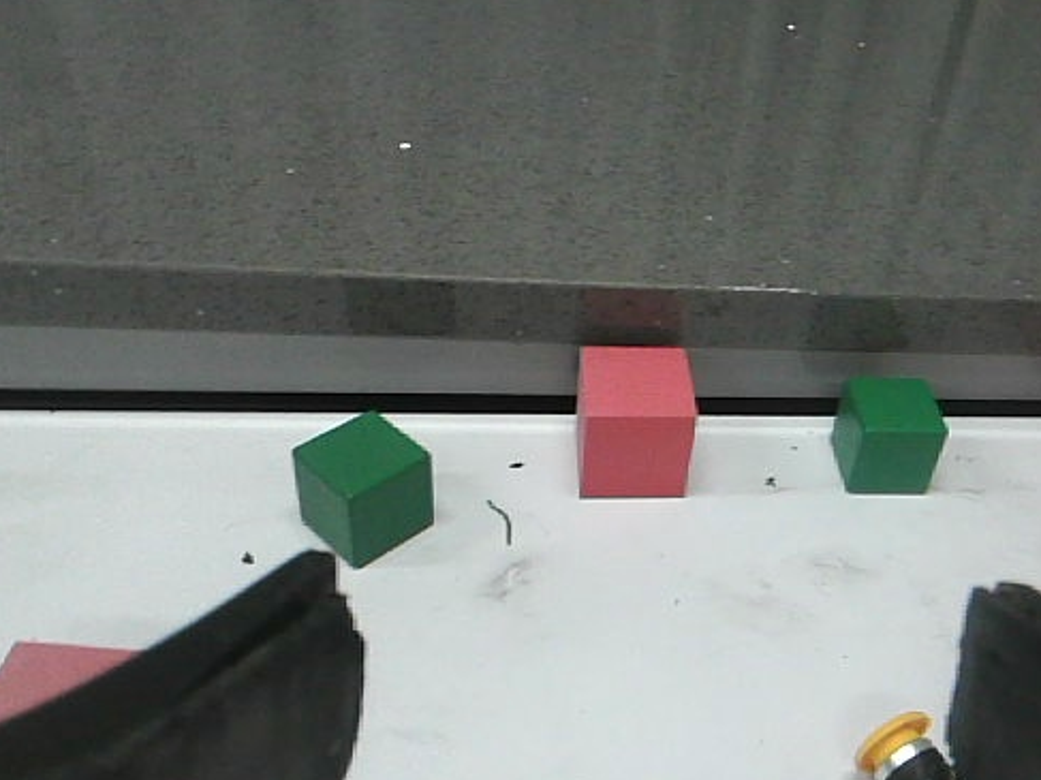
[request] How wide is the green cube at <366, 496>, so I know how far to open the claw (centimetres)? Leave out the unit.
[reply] 7.2
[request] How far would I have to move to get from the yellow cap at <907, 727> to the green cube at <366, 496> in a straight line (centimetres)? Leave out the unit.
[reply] 26.8
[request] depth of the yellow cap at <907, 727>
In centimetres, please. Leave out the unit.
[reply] 44.5
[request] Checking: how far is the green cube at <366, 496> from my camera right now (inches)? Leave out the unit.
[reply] 19.7
